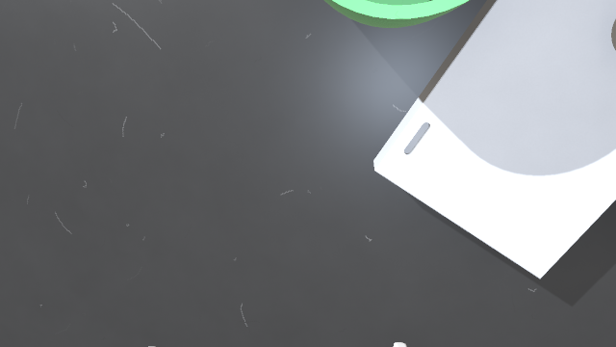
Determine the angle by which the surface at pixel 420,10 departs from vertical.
90°.
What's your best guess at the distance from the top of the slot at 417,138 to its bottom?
0.5 cm.
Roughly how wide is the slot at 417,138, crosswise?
0.4 cm.
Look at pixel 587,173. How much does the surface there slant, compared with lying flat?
0°.
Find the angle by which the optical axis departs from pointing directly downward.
16°.
